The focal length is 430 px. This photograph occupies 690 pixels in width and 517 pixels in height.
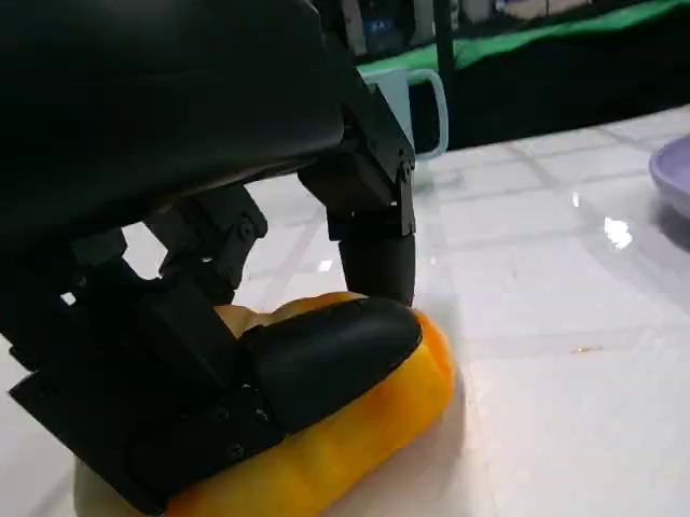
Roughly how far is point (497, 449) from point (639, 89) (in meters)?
0.702

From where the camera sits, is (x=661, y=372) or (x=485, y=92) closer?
(x=661, y=372)

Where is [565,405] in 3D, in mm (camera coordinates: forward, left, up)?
(150, -77, -52)

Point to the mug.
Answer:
(395, 93)

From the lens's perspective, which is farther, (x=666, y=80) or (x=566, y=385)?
(x=666, y=80)

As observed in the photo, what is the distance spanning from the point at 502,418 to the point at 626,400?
0.140ft

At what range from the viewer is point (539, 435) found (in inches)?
5.58

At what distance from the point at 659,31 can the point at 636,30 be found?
0.028 m

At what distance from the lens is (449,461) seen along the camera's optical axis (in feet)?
0.463

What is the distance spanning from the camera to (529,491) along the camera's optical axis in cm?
12.5

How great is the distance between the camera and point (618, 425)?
0.138 m

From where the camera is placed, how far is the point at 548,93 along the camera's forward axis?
673mm

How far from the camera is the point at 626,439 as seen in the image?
0.133 metres

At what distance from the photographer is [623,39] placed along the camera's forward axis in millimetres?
618

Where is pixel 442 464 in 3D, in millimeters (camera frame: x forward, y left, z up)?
(141, -31, -68)

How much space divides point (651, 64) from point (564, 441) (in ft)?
2.293

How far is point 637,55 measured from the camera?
2.028 feet

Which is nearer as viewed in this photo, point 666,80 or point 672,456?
point 672,456

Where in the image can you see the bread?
(368, 436)
